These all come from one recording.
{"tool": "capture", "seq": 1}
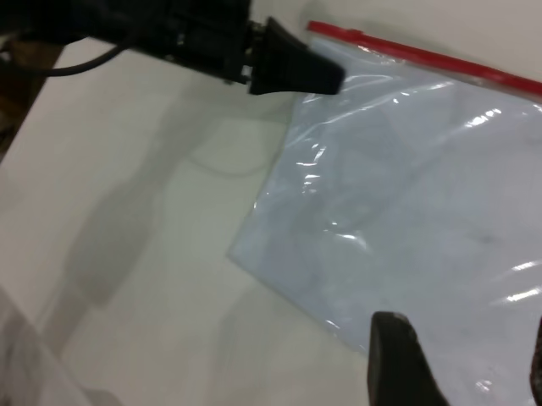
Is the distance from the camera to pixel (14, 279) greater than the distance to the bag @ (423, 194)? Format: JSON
{"result": true}
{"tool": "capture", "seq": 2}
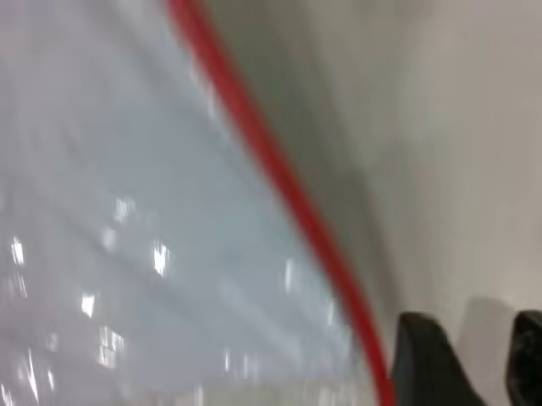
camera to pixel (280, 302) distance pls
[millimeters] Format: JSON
{"result_mm": 191}
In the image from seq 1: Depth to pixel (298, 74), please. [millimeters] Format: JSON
{"result_mm": 361}
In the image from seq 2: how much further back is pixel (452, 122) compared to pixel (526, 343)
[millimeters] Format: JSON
{"result_mm": 44}
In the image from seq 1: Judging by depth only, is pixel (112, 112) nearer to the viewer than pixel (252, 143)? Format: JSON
{"result": false}
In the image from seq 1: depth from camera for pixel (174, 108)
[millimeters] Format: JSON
{"result_mm": 564}
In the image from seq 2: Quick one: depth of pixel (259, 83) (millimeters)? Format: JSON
{"result_mm": 198}
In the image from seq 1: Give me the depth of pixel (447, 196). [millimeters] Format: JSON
{"result_mm": 365}
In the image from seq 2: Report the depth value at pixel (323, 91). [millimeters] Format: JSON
{"result_mm": 184}
